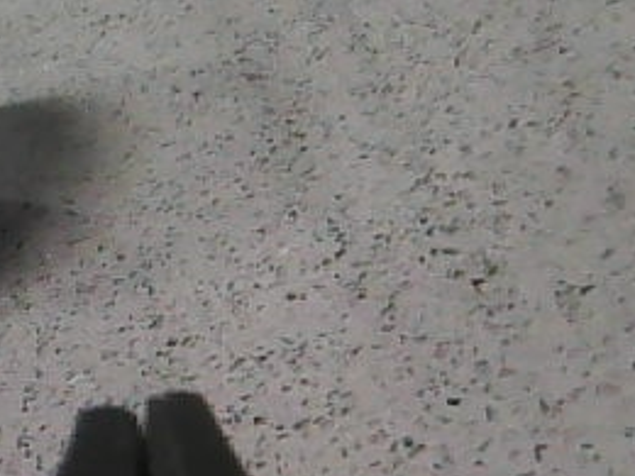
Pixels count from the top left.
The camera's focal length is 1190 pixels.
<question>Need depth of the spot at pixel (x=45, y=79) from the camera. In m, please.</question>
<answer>The depth is 0.415 m.</answer>
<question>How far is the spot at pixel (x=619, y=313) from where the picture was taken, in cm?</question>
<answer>24.5 cm, roughly.</answer>
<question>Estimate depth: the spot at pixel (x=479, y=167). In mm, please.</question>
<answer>Approximately 289 mm.</answer>
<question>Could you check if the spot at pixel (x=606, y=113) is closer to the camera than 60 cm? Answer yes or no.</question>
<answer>yes</answer>
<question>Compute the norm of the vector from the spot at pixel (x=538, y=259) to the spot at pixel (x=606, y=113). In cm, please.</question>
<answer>Approximately 4.4 cm.</answer>
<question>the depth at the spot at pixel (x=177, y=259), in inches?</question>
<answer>12.3 in or so.</answer>
